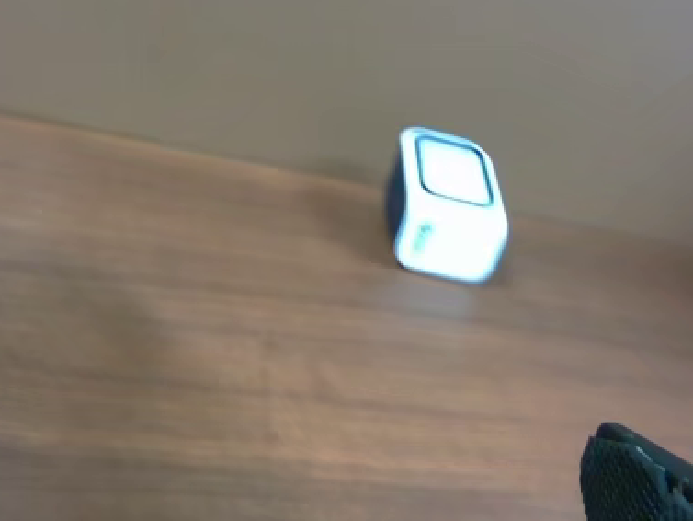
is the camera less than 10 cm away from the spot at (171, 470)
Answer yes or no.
no
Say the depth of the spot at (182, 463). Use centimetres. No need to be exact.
approximately 29 cm
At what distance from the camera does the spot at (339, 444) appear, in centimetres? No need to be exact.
approximately 34 cm
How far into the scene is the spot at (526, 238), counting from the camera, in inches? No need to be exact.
approximately 26 in
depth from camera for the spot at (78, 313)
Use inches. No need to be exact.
approximately 14 in
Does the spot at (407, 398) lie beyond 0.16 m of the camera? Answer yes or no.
yes
